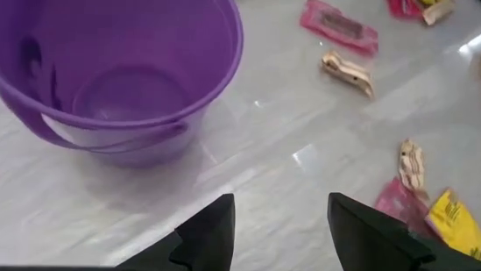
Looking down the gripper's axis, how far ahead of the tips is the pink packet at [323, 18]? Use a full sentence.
Measured along the approach axis, the fingertips are short of the pink packet at [323, 18] by 32.1 centimetres.
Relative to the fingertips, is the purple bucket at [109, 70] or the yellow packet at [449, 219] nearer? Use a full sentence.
The fingertips lie closer to one of the purple bucket at [109, 70] and the yellow packet at [449, 219]: the purple bucket.
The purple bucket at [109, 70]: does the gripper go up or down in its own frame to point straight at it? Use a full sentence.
To aim directly at the purple bucket at [109, 70], the end effector must shift, in its own frame, up.
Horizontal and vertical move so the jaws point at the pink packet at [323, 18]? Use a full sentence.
The in-plane displacement between the gripper axis and the pink packet at [323, 18] amounts to 8.1 centimetres to the right and 10.5 centimetres up.
